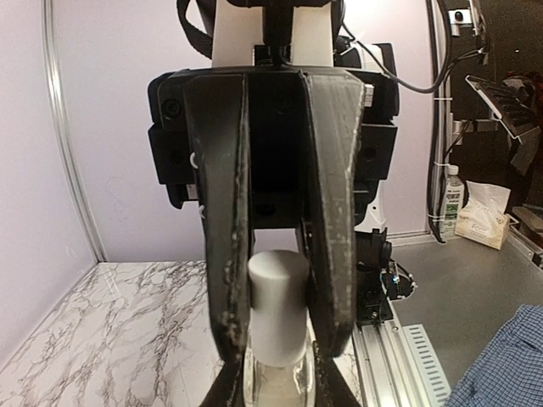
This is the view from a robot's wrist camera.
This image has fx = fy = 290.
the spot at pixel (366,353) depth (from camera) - 40.5 centimeters
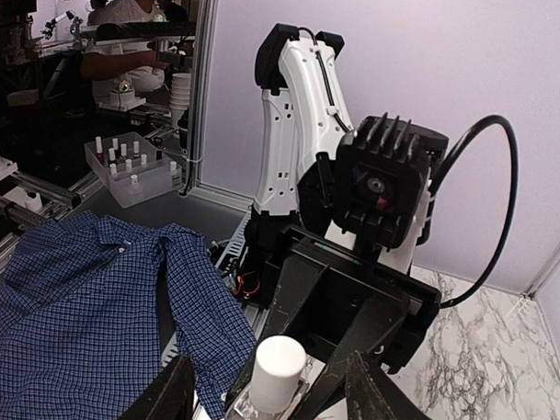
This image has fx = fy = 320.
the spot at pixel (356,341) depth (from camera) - 12.8 centimeters
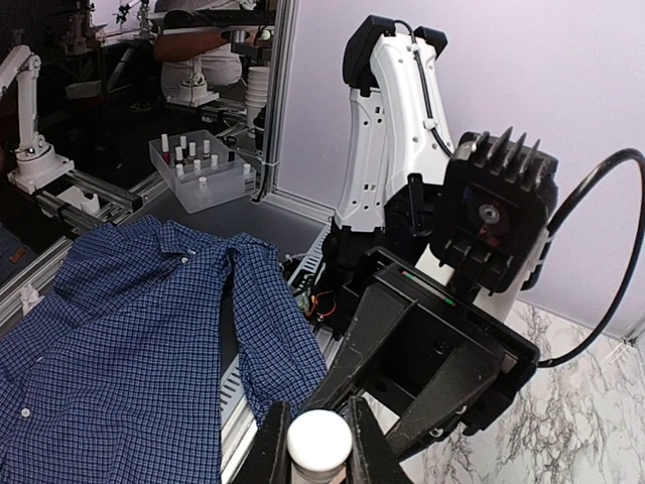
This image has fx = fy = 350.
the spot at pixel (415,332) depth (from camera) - 14.4 centimeters
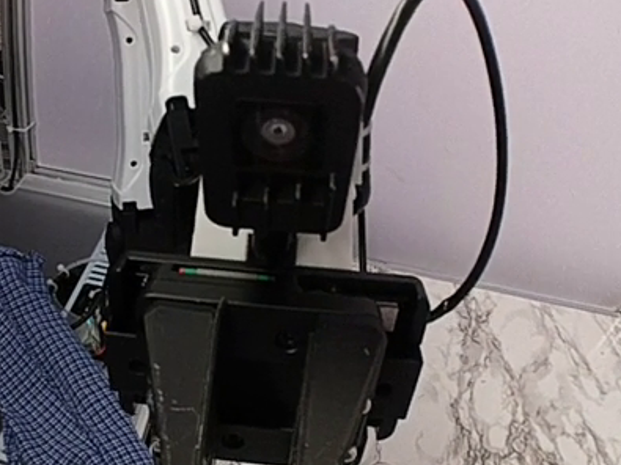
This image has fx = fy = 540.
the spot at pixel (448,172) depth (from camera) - 72.5 centimeters
